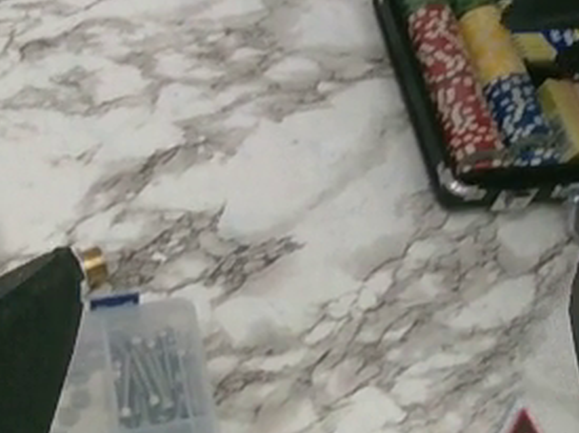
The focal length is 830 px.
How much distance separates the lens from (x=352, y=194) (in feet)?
1.87

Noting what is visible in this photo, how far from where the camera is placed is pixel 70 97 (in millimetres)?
566

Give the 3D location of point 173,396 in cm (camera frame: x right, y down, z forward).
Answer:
(-5.8, 9.2, 43.4)

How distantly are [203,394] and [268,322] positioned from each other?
0.08m

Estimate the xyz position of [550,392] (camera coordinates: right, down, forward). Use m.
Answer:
(0.168, 0.113, 0.522)

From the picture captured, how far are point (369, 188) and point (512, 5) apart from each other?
0.16 m

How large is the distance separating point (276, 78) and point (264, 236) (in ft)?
0.44

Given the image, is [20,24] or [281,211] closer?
[281,211]

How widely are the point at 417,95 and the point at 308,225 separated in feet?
0.43

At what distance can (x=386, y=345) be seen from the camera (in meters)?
0.52

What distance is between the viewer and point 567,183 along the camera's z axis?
0.56 meters

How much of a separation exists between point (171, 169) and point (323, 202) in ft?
0.34

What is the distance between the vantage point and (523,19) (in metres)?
0.49

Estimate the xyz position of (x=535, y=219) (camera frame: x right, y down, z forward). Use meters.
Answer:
(0.179, 0.002, 0.589)

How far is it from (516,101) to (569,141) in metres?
0.05

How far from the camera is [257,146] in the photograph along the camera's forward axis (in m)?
0.57

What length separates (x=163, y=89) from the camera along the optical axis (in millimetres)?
585

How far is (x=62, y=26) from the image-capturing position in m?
0.60

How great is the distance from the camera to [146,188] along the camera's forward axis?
0.54 meters
